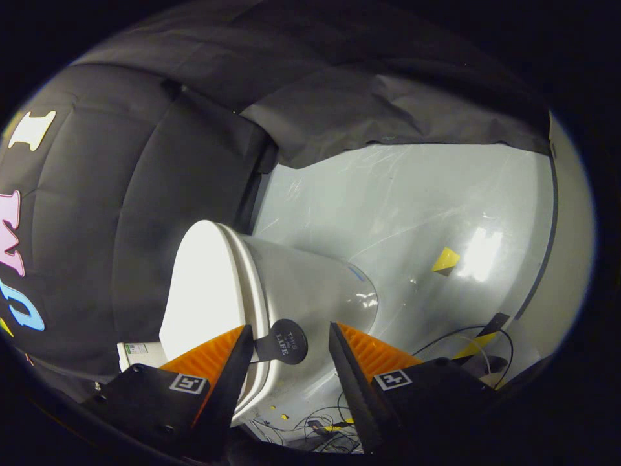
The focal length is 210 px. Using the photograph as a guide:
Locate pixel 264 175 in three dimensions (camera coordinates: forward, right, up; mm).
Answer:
(985, -221, 327)

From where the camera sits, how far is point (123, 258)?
50.3 cm

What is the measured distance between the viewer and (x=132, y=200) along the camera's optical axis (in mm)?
480

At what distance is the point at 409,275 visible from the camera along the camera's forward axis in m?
0.493

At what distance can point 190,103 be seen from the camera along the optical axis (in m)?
0.506

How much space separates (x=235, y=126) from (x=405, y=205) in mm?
680

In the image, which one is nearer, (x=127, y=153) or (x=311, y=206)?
(x=127, y=153)

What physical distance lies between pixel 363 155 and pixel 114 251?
925 mm

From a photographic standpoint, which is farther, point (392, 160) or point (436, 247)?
point (392, 160)

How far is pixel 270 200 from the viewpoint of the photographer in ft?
3.127

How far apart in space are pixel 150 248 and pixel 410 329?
84.2 centimetres

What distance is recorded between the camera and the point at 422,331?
16.32 inches

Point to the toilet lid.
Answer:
[206,292]

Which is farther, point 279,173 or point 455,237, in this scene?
point 279,173

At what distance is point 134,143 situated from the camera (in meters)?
0.421

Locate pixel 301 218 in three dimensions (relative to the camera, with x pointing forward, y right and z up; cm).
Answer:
(79.9, -3.5, 6.3)

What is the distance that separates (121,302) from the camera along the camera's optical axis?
52.5cm

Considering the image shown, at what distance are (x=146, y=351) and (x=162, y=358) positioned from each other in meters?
0.050

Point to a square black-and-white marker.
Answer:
(188,382)

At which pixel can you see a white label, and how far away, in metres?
[137,349], 0.333 metres
